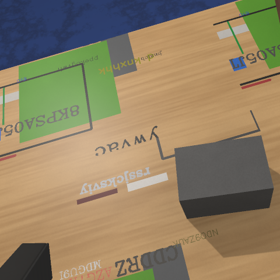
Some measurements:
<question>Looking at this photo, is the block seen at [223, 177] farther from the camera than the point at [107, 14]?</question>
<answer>Nope.</answer>
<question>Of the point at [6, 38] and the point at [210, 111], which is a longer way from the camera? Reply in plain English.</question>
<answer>I'd go with the point at [6, 38].</answer>
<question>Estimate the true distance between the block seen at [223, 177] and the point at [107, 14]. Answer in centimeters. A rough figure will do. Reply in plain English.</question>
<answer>The distance is about 142 centimetres.</answer>
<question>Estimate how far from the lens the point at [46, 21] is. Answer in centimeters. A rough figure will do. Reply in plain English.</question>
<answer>Around 155 centimetres.</answer>
